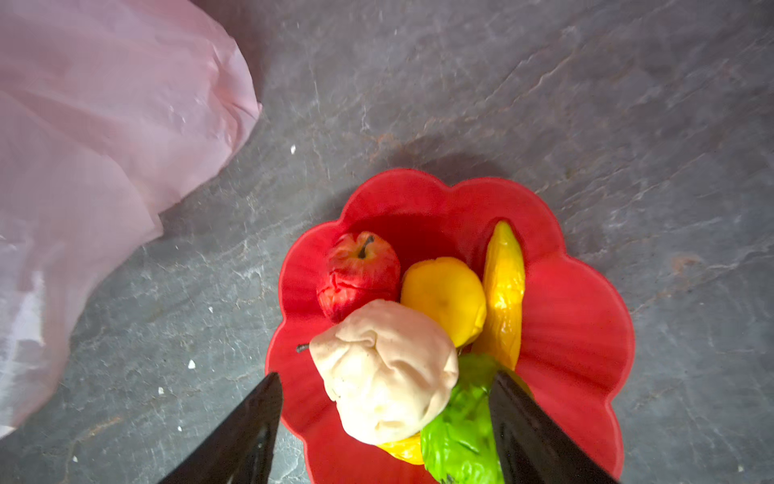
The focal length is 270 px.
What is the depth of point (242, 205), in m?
0.295
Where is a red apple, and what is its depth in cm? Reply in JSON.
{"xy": [358, 272], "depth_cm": 17.8}
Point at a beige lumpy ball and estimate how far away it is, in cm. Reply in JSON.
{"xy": [385, 368], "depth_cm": 12.9}
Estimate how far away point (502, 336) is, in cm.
19.4
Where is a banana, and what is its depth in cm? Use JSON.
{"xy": [504, 293], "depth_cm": 19.3}
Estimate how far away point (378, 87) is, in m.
0.271
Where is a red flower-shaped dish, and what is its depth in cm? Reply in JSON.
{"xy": [577, 313], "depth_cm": 18.9}
